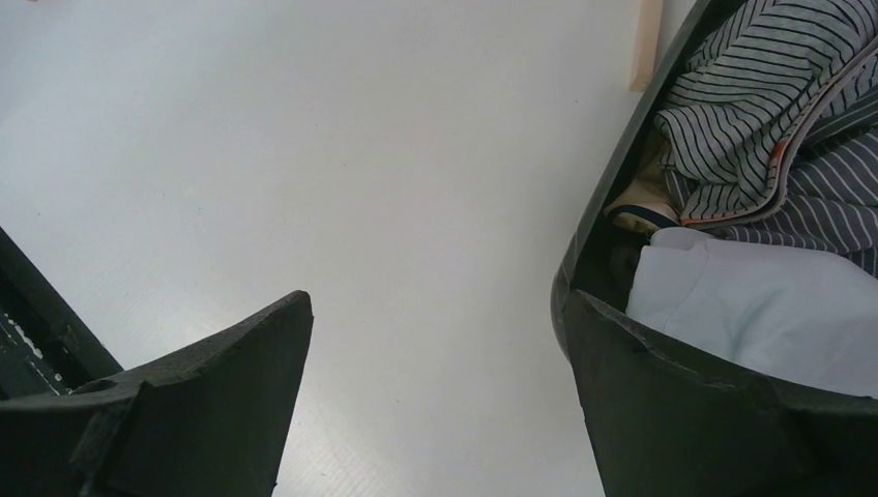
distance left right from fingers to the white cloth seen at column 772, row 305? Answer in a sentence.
The side-to-side move that centers the gripper on the white cloth seen at column 772, row 305 is 177mm right.
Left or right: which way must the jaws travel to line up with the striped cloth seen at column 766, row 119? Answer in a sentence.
The striped cloth seen at column 766, row 119 lies to the gripper's right.
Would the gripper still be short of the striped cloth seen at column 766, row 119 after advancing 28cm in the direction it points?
no
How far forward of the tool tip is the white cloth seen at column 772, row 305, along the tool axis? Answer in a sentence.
The forward offset of the white cloth seen at column 772, row 305 from the gripper's fingertips along the tool axis is 42mm.
